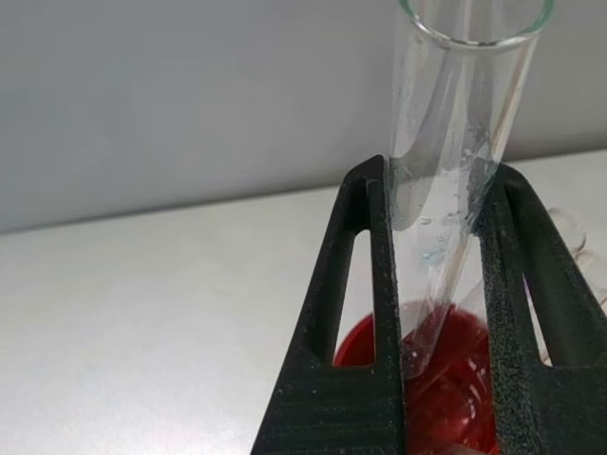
[INFO] dist the surface at (50, 135) to the surface at (16, 67) (centimeters): 5
[INFO] Euclidean the surface at (556, 427)–the surface at (242, 228) (centimeters): 36
[INFO] the surface at (30, 92) distance to camera (centimeters): 35
[INFO] depth at the surface at (556, 427) (centimeters): 7
[INFO] the surface at (50, 135) z distance from camera (centimeters): 38
[INFO] depth order the surface at (16, 67) vs the surface at (362, 199) - farther: surface at (16, 67)
